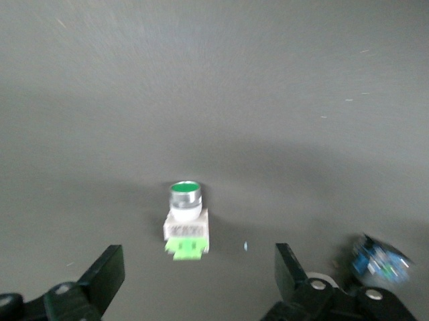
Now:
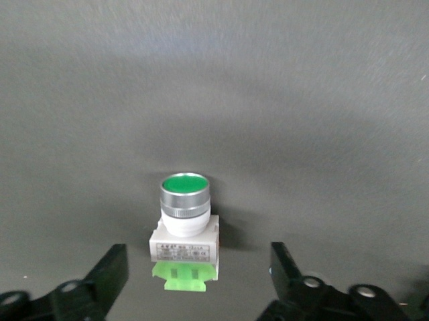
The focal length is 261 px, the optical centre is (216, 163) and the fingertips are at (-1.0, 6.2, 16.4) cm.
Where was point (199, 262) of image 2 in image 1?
[196, 237]
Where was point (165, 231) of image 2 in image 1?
[173, 219]
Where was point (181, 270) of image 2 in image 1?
[185, 243]
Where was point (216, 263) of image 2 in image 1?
[207, 237]
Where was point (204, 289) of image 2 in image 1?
[199, 257]
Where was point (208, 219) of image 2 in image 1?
[200, 210]
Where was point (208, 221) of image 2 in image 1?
[200, 212]
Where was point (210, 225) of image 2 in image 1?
[202, 214]
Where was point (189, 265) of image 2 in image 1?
[190, 240]
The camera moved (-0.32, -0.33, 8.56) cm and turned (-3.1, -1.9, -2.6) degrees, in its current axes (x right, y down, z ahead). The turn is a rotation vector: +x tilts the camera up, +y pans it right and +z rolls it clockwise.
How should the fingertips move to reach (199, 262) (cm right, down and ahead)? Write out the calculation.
Match in image 1: (196, 237)
Lens distortion: small
With the camera's turn undone = (196, 237) rotated by (3.1, 1.9, 2.6) degrees = (202, 221)
Disparity in y = 221 − 262 = -41 px
Pixels from centre = 221 − 163 = 58 px
Depth = (focal length × move down − pixels from centre × move ahead) / disparity = (261 × (-0.33) − 58 × 8.56) / (-41) = (-86.13 − 496.48) / (-41) = -582.61 / (-41) = 14.2 cm
Right of the camera = (x − centre x) × depth / focal length = (199 − 216) × 14.2 / 261 = -0.9 cm
Down from the camera = (y − centre y) × depth / focal length = (262 − 163) × 14.2 / 261 = 5.4 cm
Offset = (right, down, depth) − fingertips = (-0.9, 5.4, 14.2) − (-1.0, 6.2, 16.4) = (0.1, -0.8, -2.2) cm
Is that point where the fingertips would close? yes
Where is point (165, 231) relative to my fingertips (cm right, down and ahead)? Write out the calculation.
Match in image 1: (173, 219)
Lens distortion: small
With the camera's turn undone = (173, 219) rotated by (3.1, 1.9, 2.6) degrees = (180, 202)
Disparity in y = 202 − 231 = -29 px
Pixels from centre = 202 − 163 = 39 px
Depth = (focal length × move down − pixels from centre × move ahead) / disparity = (261 × (-0.33) − 39 × 8.56) / (-29) = (-86.13 − 333.84) / (-29) = -419.97 / (-29) = 14.5 cm
Right of the camera = (x − centre x) × depth / focal length = (165 − 216) × 14.5 / 261 = -2.8 cm
Down from the camera = (y − centre y) × depth / focal length = (231 − 163) × 14.5 / 261 = 3.8 cm
Offset = (right, down, depth) − fingertips = (-2.8, 3.8, 14.5) − (-1.0, 6.2, 16.4) = (-1.8, -2.4, -1.9) cm
Is that point where the fingertips would close? no
